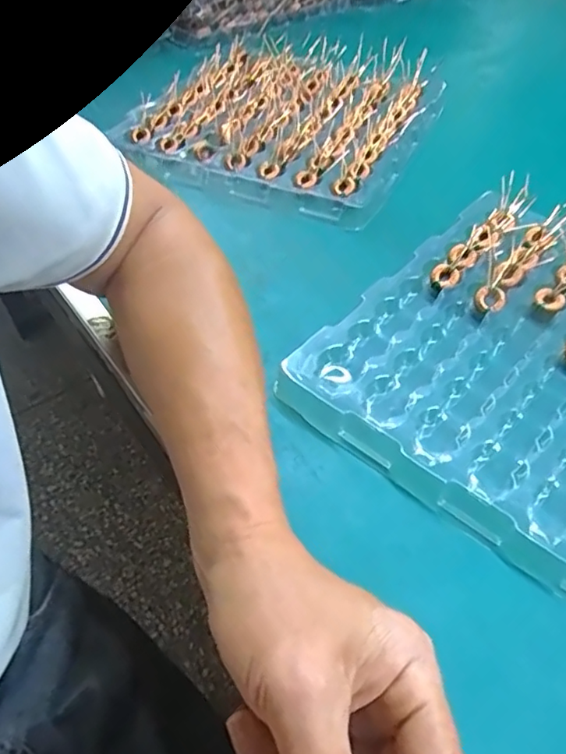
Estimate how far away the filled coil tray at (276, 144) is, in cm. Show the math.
Opposite edges: (130, 111), (397, 178)
True size ≈ 29.2 cm
Size in the image = √((397 - 130)² + (178 - 111)²) = 275 px
Focal length ≈ 560 px
Depth = focal length × true size / size in the image = 560 × 29.2 / 275 = 59.5 cm
